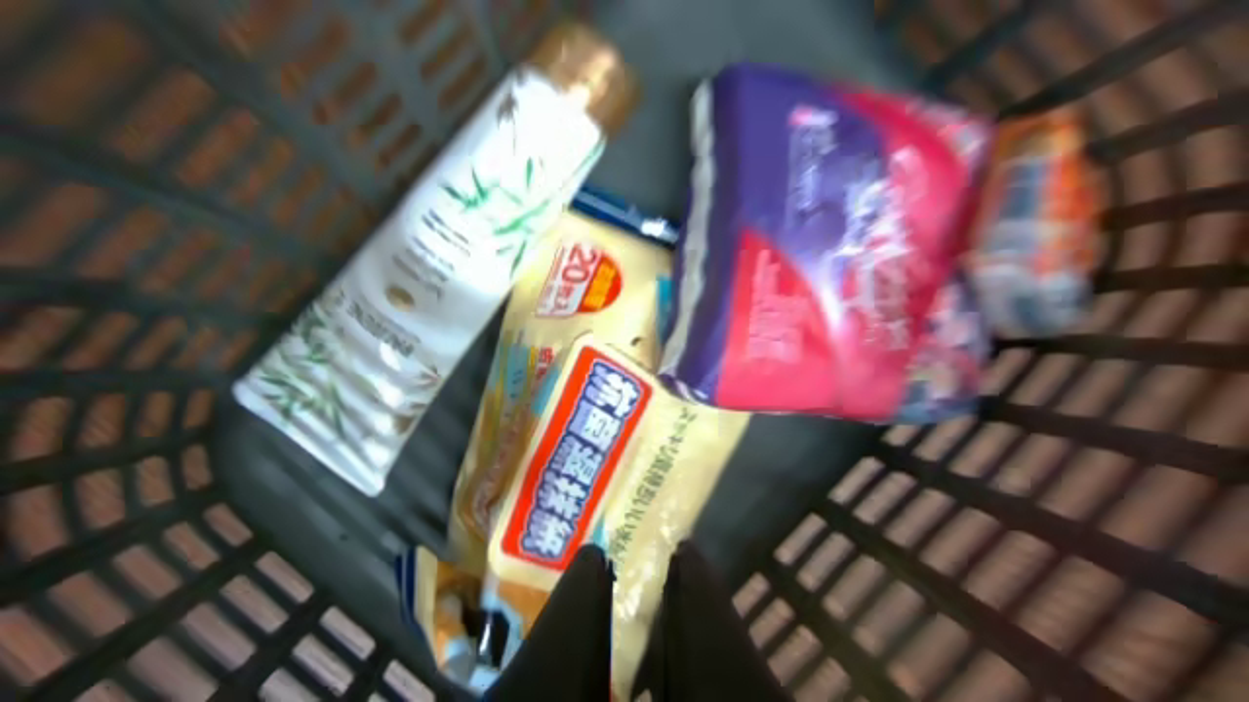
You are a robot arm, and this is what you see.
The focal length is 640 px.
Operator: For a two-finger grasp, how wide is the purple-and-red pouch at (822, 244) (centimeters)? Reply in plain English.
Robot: 10.8 centimetres or so.
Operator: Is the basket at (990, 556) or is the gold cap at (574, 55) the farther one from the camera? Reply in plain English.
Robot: The gold cap.
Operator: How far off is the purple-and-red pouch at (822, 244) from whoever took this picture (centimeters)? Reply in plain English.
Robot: Somewhere near 23.5 centimetres.
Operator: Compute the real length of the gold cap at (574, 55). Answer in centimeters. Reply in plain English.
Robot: It measures roughly 4.7 centimetres.
